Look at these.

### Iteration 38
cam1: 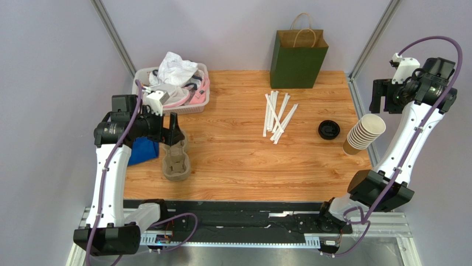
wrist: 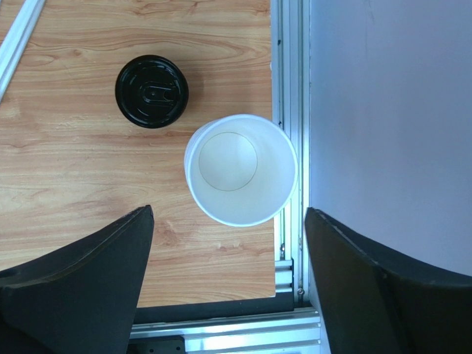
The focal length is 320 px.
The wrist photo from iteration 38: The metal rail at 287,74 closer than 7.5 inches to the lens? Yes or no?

No.


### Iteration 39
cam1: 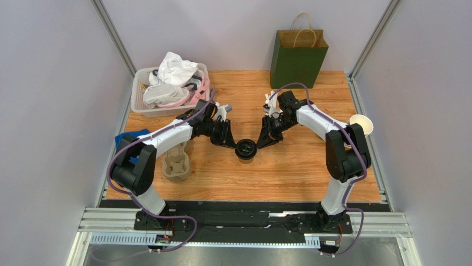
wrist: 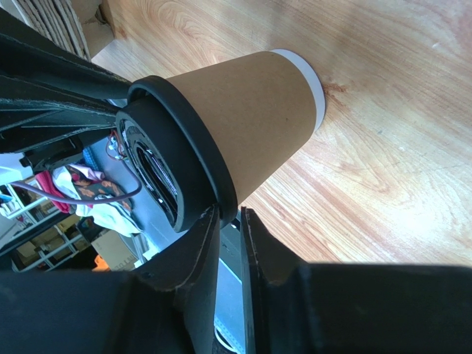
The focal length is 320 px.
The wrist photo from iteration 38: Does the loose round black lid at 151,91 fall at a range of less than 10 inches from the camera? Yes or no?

No.

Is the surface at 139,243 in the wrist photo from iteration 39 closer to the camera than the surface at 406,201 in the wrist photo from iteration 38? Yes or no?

No.

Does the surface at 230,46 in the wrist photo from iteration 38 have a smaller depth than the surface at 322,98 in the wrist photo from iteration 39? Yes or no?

No.

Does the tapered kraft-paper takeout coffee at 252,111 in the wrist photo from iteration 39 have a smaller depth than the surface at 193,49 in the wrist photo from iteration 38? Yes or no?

Yes.

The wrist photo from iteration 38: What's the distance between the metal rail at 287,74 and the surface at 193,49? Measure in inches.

Approx. 5.3 inches.

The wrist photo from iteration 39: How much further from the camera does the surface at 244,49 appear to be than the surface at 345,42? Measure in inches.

Approx. 2.2 inches.

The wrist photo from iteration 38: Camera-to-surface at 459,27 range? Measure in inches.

Approx. 8.6 inches.

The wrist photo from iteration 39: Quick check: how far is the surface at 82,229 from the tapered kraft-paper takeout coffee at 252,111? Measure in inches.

Approx. 164.1 inches.

